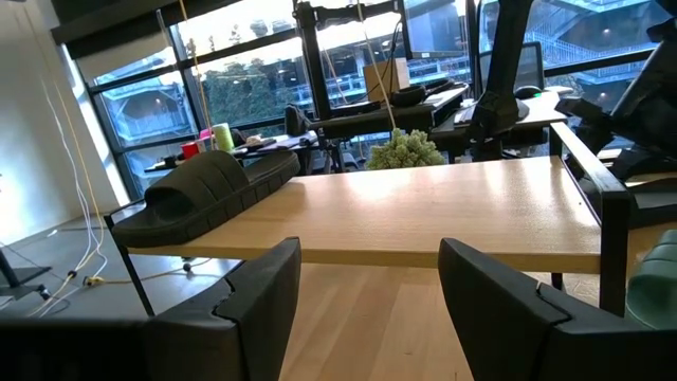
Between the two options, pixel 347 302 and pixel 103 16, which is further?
pixel 103 16

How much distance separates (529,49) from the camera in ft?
7.92

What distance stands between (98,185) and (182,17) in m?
2.22

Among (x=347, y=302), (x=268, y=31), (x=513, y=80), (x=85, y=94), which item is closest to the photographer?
(x=347, y=302)

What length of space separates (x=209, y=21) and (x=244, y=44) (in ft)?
1.42

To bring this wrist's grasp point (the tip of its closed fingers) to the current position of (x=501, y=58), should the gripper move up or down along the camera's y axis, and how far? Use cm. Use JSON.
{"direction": "up", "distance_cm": 26.3}

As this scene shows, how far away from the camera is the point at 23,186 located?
11.633ft

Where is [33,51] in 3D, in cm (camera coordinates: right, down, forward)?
(-321.0, -148.9, 353.3)

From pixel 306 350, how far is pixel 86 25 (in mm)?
4571

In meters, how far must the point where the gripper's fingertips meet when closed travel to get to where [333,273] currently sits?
0.40

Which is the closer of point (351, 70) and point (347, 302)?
point (347, 302)

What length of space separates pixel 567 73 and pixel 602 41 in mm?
291

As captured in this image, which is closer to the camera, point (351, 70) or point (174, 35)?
point (351, 70)

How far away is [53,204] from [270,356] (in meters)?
4.90

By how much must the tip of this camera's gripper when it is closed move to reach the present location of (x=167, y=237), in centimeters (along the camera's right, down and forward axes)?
(-15.4, 1.7, 17.3)

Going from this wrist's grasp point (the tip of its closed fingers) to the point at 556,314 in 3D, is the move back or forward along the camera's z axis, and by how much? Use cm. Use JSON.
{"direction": "back", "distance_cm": 4.8}

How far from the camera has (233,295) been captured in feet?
0.22

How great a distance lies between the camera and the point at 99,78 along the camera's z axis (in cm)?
384.4

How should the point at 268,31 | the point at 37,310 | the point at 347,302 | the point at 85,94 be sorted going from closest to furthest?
the point at 347,302
the point at 37,310
the point at 268,31
the point at 85,94

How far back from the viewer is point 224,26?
3.31m

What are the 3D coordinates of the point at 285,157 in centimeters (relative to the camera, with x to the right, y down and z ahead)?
(-7.5, -5.0, 45.7)

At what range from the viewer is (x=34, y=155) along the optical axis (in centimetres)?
360.2

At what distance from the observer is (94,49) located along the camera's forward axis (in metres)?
3.71

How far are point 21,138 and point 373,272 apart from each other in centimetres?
455.6

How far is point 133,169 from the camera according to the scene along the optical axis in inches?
161.35

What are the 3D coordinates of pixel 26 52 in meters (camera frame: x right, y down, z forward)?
(-3.235, -1.459, 3.491)

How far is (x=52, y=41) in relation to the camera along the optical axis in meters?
3.65
